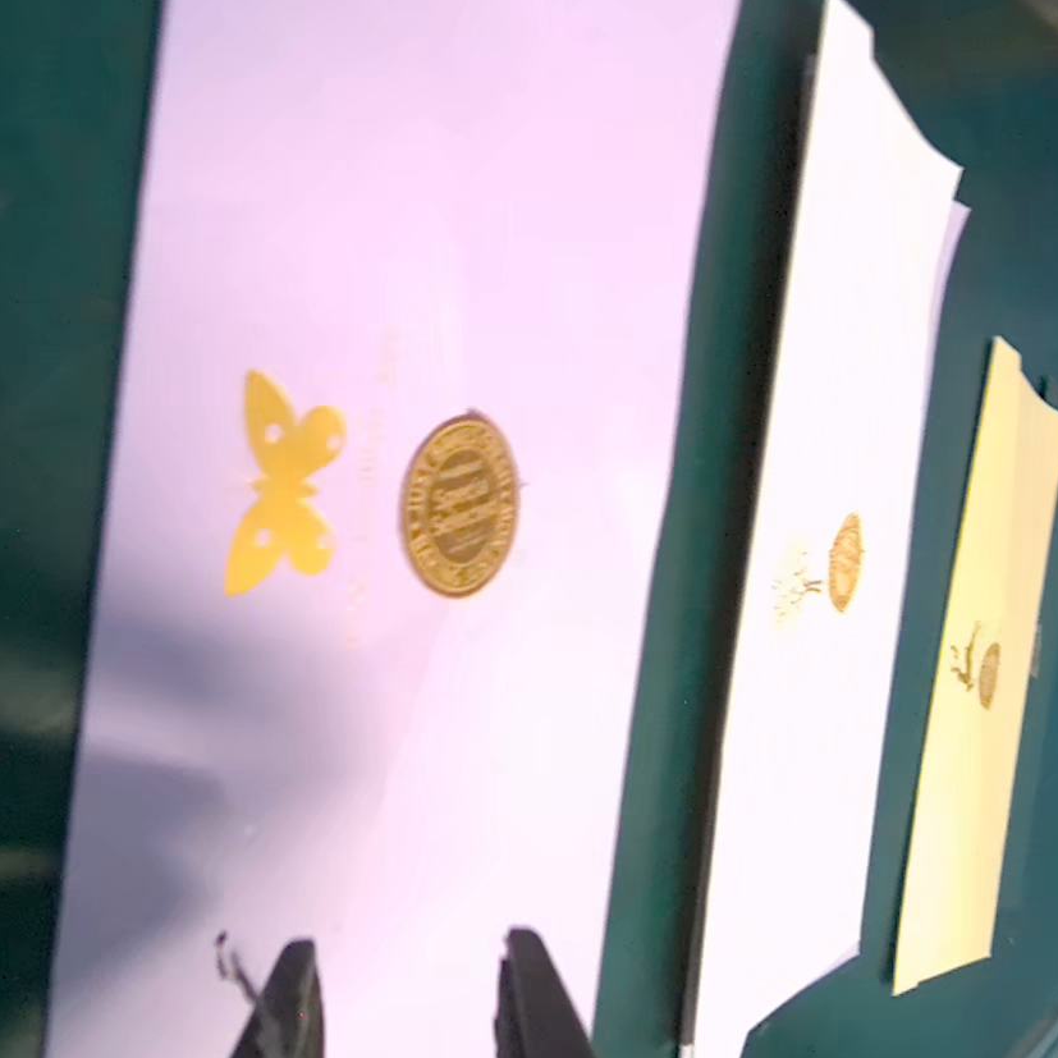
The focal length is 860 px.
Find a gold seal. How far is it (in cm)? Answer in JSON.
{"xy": [458, 509], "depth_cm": 12.6}
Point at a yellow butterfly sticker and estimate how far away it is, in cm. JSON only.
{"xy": [287, 498], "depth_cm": 10.5}
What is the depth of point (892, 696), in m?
0.264
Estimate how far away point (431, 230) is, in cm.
11.7
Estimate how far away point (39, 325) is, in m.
0.085
